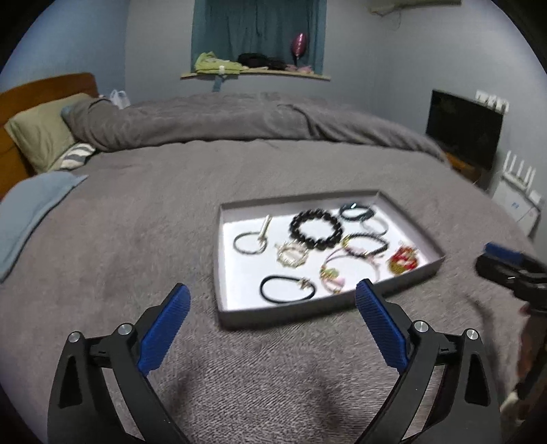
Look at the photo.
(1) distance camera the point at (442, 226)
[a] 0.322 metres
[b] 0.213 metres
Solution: [a]
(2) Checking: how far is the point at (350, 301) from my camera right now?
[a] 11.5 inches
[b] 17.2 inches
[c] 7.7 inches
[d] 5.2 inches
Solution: [c]
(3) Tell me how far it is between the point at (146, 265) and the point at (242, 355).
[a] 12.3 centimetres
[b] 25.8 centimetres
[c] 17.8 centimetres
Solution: [c]
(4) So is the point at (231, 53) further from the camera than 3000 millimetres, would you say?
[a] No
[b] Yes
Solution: [a]
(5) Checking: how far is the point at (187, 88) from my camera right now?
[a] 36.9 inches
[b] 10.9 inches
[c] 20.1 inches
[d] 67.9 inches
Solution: [d]
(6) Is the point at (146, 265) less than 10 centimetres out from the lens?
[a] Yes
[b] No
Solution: [b]
